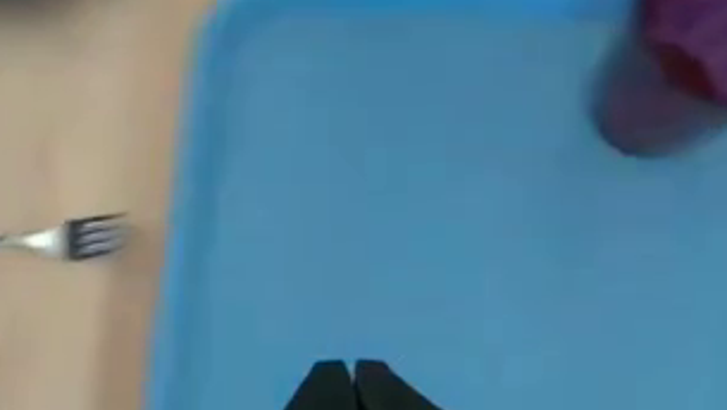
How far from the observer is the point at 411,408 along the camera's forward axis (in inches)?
3.58

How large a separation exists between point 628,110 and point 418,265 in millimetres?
132

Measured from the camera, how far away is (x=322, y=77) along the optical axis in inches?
18.38

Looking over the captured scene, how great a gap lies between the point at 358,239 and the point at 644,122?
0.158 meters

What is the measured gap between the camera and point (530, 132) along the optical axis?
45.7cm

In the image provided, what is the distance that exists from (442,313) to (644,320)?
10.8cm

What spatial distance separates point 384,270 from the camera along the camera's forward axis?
438 millimetres

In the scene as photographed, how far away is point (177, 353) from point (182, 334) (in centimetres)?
1.1

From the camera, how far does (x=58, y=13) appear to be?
0.482 metres

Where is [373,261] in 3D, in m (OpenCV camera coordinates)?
(0.004, 0.032, 0.439)

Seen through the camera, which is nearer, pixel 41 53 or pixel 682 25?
pixel 682 25

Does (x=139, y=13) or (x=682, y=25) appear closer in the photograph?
(x=682, y=25)

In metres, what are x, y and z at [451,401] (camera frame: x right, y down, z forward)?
(0.047, 0.107, 0.420)

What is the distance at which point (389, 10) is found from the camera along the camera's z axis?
0.475 m

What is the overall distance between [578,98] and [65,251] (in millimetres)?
310

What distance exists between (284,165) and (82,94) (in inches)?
5.37

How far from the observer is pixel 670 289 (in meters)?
0.435

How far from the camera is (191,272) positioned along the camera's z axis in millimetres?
431

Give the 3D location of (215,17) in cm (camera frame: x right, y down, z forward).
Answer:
(-8.9, -11.0, 46.0)

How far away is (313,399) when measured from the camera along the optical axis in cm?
9.3

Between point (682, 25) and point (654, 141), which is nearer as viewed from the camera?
point (682, 25)
